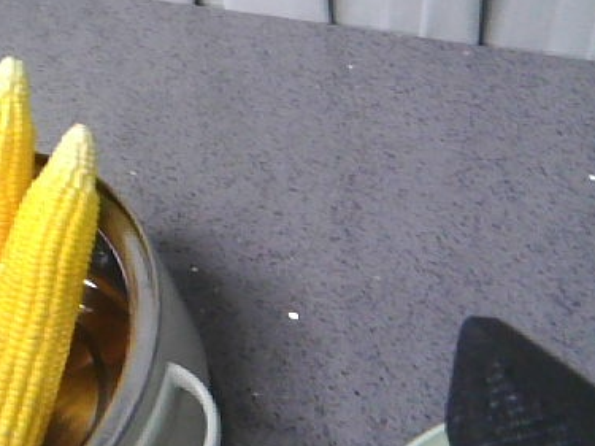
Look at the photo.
Input: Fingertips to the corn at <30, 307>, what's the distance in cm? Leave out the unit.
Output: 29.3
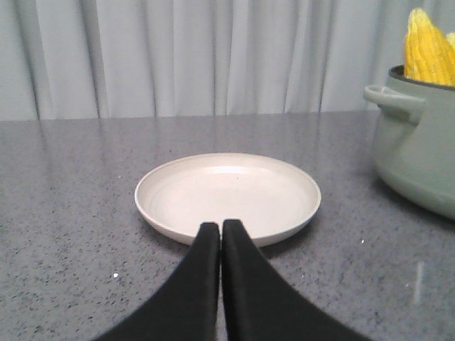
Input: Fingertips to the electric pot, what's the distance in cm? Leave out the unit.
Output: 31.5
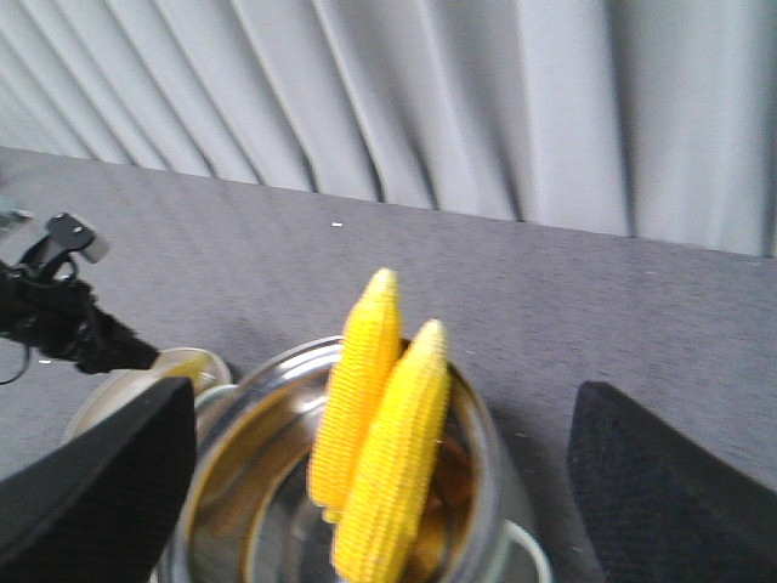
Input: Fingertips to the corn at <376, 533>, what's the distance in cm? Leave out the unit.
Output: 30.3
